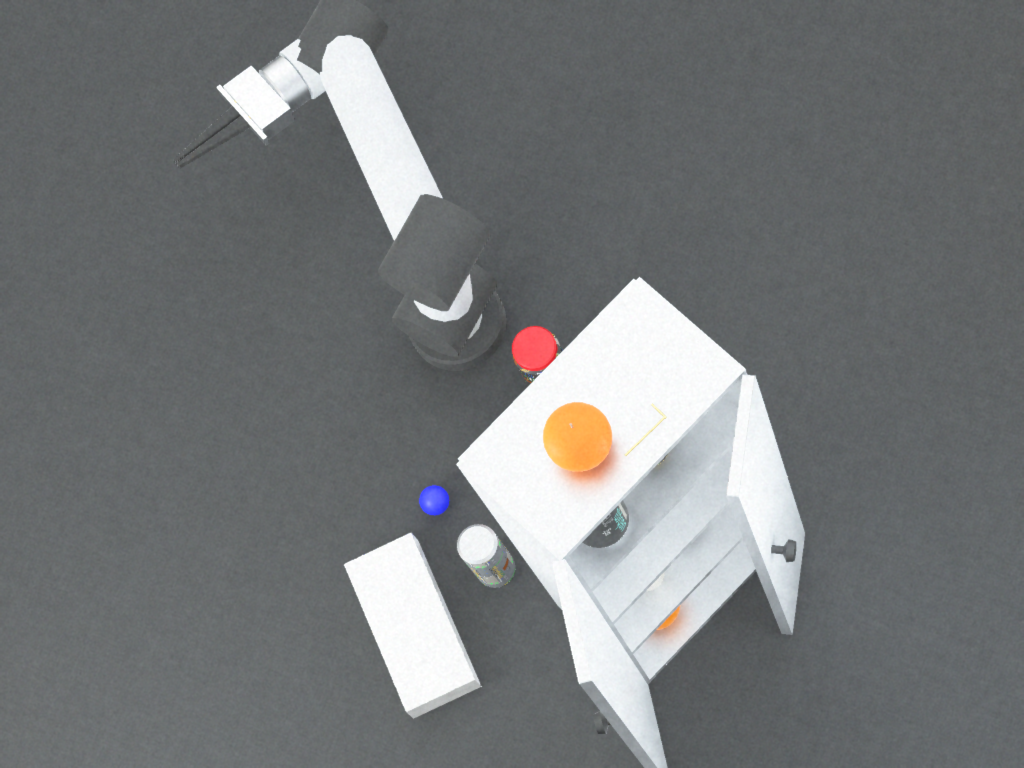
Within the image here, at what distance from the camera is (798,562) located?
11.355 feet

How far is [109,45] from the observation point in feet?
12.893

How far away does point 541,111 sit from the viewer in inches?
148.36

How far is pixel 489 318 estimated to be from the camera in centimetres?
364.7

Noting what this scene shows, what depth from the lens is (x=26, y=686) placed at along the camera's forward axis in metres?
3.642

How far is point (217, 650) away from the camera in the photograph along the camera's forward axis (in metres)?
3.608

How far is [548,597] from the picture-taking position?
139.60 inches

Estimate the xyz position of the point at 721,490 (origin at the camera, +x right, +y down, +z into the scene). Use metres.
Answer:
(0.249, 0.127, 3.199)

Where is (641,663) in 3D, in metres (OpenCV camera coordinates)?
(0.168, 0.362, 3.484)

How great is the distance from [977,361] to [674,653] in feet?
1.821

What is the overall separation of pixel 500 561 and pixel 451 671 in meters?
0.158

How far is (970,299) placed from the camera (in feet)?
11.702

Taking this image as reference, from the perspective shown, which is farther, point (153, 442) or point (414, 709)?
point (153, 442)

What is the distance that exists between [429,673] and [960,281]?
2.868ft

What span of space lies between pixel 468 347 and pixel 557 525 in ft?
2.594

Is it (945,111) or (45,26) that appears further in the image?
(45,26)
